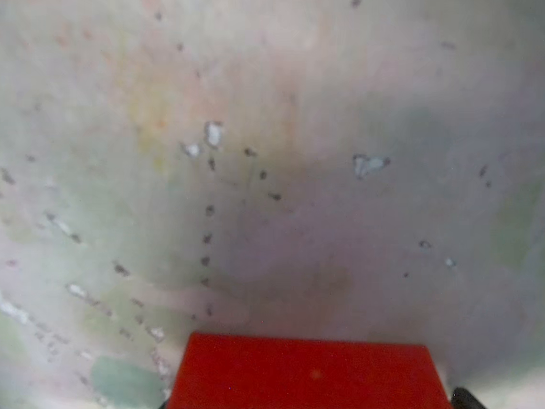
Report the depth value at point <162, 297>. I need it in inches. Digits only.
3.1
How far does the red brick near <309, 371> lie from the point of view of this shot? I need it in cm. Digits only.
7.6
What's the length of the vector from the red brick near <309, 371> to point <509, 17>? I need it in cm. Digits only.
7.7
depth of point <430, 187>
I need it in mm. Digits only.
63
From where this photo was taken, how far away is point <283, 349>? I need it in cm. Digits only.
8.1
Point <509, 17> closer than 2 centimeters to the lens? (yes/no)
No
